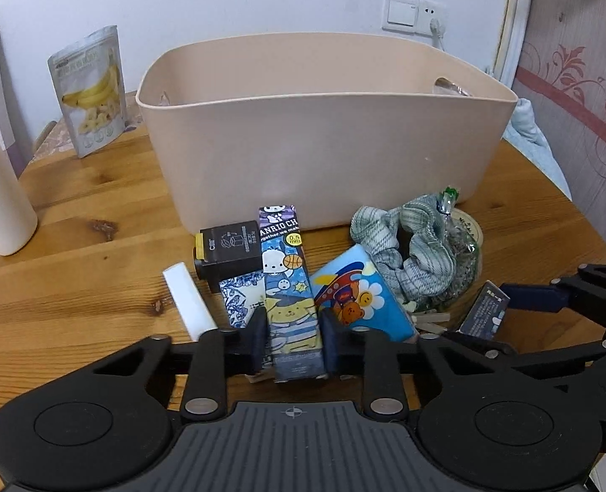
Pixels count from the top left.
| point (516, 227) depth from viewpoint | 0.263 m. |
| camera range gap point (543, 107) over point (143, 381) | 0.516 m. |
| nearer of point (254, 397) and point (479, 156) | Point (254, 397). |
| point (223, 490) vs point (317, 84) nearer | Point (223, 490). |
